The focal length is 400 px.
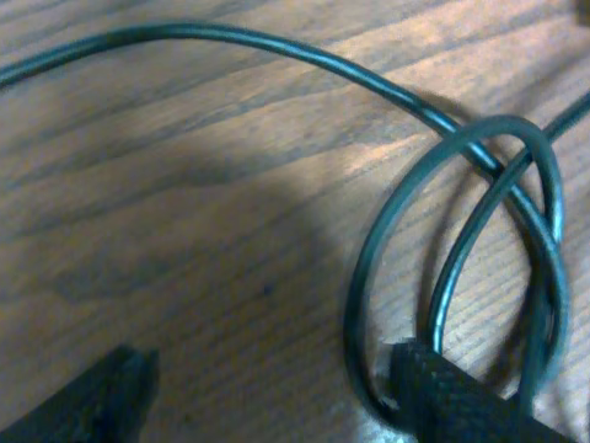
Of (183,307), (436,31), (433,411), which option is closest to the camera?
(433,411)

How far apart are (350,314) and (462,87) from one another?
76 mm

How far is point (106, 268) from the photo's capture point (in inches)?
3.99

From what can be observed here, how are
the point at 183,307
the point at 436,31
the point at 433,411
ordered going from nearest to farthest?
1. the point at 433,411
2. the point at 183,307
3. the point at 436,31

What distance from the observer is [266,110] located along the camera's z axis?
0.372 feet

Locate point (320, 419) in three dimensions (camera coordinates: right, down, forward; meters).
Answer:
(0.006, 0.052, 0.105)

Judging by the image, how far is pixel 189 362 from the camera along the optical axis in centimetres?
10.2

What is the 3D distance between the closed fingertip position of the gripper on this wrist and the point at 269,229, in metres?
0.035

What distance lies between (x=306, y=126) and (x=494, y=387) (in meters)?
0.090

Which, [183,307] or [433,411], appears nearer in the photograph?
[433,411]

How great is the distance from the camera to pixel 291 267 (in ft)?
0.357

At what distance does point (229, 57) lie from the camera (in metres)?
0.114

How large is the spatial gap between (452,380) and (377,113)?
0.075m

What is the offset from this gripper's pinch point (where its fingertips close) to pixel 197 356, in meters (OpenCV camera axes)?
(-0.018, 0.001, 0.007)

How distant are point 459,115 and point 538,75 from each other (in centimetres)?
3.0

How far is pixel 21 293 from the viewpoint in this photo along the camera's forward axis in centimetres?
9.7

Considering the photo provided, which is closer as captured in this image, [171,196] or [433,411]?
[433,411]

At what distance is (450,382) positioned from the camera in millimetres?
75

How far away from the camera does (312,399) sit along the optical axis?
105 millimetres

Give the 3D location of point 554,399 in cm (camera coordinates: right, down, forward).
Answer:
(7.3, 5.0, 11.6)

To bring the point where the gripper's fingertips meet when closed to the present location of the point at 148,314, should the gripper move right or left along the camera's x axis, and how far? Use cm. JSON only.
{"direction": "left", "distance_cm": 3.1}

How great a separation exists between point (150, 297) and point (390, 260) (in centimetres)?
6.6

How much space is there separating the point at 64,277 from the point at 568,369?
14.1 cm

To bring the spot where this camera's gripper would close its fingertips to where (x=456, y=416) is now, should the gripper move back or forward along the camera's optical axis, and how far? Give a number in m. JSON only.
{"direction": "back", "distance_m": 0.023}

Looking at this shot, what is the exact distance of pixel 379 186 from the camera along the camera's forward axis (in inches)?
4.56

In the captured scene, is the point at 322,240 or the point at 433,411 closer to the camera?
the point at 433,411

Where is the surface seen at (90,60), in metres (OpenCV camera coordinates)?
(-0.057, -0.045, 0.107)
